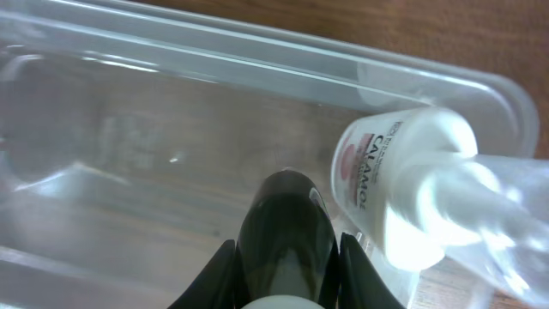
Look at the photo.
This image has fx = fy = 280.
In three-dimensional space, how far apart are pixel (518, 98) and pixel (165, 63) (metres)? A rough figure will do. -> 0.25 metres
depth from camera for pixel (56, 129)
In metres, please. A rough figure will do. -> 0.21 metres
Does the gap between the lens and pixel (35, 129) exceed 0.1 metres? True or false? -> true
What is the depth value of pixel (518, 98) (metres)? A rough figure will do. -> 0.19 metres
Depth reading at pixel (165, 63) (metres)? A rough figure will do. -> 0.20 metres
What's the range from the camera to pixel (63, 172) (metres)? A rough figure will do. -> 0.21 metres
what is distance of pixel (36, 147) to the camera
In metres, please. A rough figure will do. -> 0.21 metres
